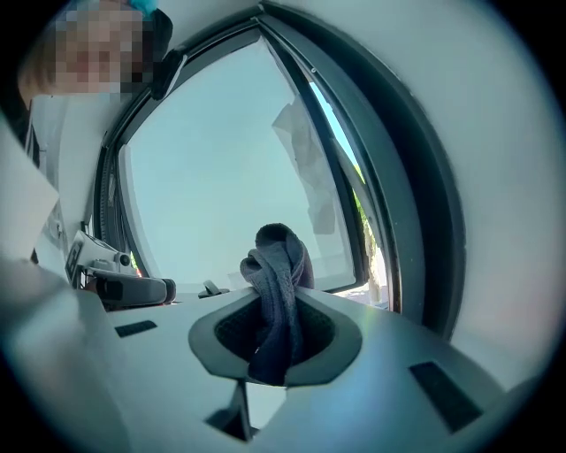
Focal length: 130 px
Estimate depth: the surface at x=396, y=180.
Somewhere near 3.7 in.
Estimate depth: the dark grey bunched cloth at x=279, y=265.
Somewhere near 4.0 in.
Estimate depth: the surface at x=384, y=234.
Somewhere near 4.5 in.
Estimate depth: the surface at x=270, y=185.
Somewhere near 11.6 in.
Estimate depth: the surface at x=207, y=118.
Somewhere near 11.5 in.
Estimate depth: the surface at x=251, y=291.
Somewhere near 3.5 in.
